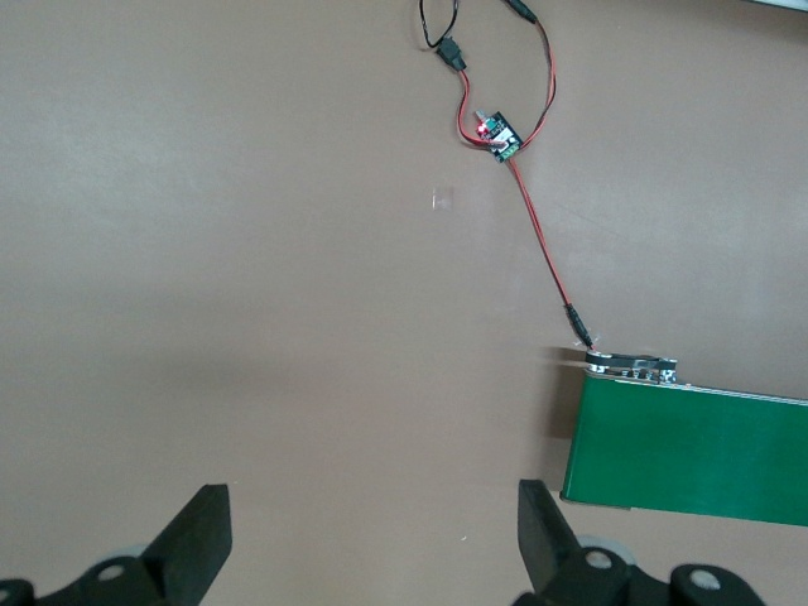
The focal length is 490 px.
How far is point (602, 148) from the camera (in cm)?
58.5
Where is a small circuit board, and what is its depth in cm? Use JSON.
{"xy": [495, 129], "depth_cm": 56.8}
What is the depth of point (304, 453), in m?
0.616
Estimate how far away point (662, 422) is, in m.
0.561
